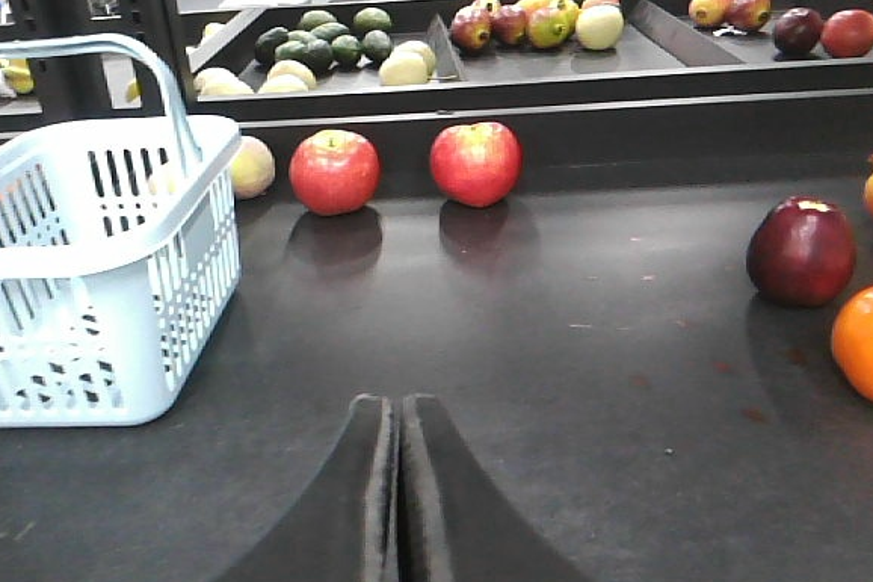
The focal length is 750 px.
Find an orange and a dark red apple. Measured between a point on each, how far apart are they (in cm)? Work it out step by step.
Orange: at (857, 330), depth ≈ 49.7 cm
Dark red apple: at (796, 32), depth ≈ 124.1 cm
Gap across the image ≈ 55.8 cm
Depth gap = 124.1 − 49.7 = 74.4 cm
Total distance = √(gap across the image² + depth gap²) = √(55.8² + 74.4²) = 93.0 cm
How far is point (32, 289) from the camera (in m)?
0.476
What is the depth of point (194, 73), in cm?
120.2
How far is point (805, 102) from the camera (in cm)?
86.9
